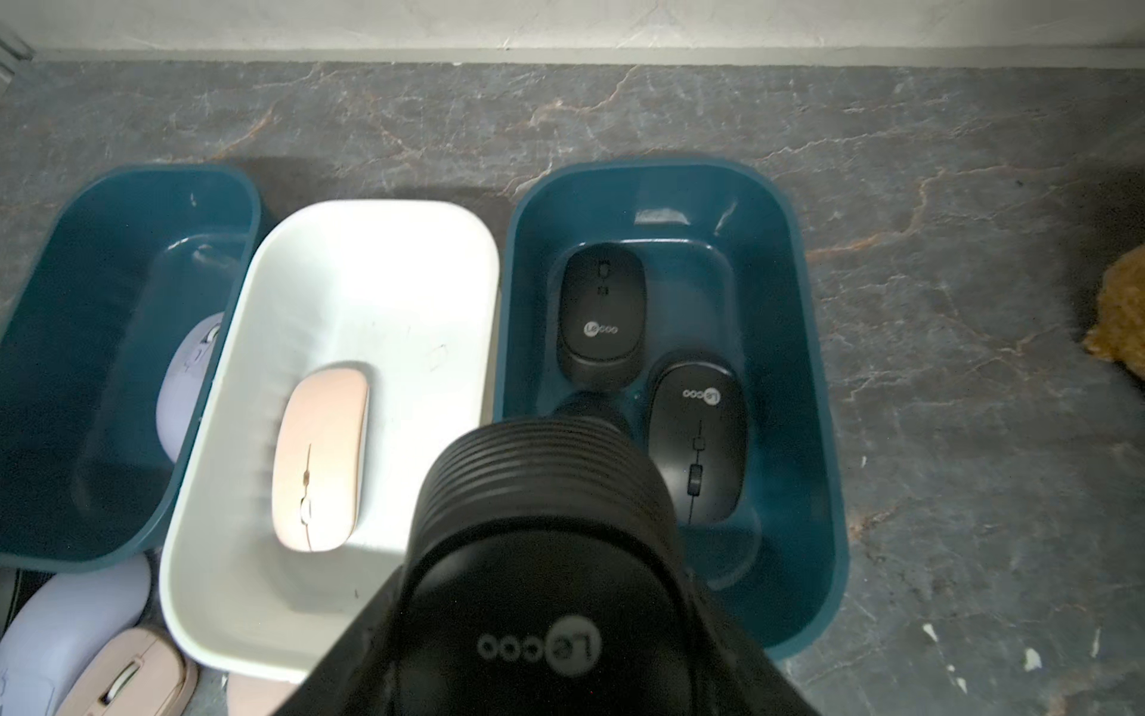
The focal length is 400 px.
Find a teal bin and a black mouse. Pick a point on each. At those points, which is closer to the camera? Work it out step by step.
Teal bin: at (152, 242), depth ~ 32.4 cm
Black mouse: at (698, 411), depth ~ 23.2 cm
Depths: 23.2 < 32.4
Closer: black mouse
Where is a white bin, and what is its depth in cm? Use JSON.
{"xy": [371, 279], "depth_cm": 29.8}
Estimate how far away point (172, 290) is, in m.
0.326
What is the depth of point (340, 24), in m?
0.388
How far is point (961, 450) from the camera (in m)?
0.241
